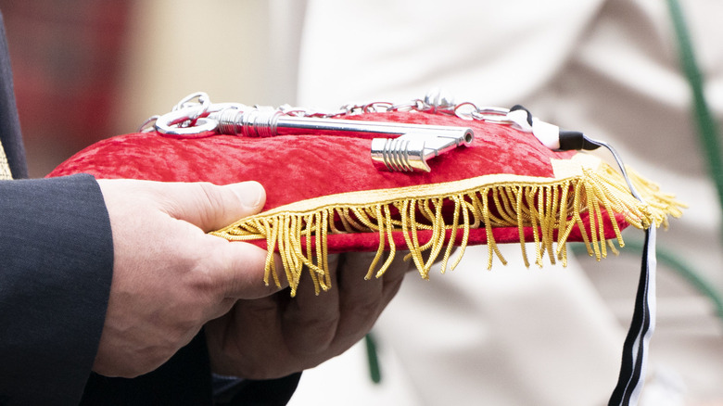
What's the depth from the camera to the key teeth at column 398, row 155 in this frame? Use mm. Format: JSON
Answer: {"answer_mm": 605}
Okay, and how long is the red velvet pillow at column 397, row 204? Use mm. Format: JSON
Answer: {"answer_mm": 363}
